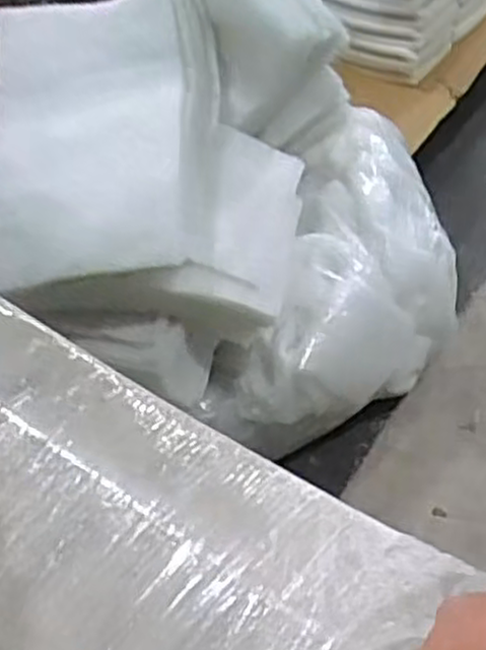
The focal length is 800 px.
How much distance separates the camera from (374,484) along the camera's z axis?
1457 millimetres

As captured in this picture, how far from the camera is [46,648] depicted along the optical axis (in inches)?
22.17

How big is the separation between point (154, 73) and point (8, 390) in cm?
63.4

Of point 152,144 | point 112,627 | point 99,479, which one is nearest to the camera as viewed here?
point 112,627

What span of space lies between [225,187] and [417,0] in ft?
3.033

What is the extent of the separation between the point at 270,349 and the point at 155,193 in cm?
30.9

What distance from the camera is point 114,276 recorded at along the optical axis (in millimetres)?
1098

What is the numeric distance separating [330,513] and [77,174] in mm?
684

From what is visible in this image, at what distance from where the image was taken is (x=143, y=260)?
1.120 metres

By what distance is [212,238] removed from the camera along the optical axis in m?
1.186

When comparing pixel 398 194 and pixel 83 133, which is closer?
pixel 83 133

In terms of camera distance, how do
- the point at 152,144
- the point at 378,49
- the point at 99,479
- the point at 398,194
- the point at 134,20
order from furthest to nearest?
the point at 378,49 > the point at 398,194 > the point at 134,20 > the point at 152,144 > the point at 99,479

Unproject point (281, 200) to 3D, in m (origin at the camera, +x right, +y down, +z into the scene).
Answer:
(0.063, -0.196, 1.297)

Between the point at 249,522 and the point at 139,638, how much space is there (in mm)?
118

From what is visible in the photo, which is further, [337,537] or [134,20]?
[134,20]

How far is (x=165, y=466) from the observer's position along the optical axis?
0.654 metres

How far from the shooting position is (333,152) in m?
1.497

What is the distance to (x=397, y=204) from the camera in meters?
1.428

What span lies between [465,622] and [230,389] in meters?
0.868

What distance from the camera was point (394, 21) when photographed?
1.889 meters

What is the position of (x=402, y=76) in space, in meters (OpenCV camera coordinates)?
(0.379, -0.584, 1.935)

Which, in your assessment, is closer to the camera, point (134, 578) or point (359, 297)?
point (134, 578)

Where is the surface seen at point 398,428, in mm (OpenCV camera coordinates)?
(296, 196, 1493)
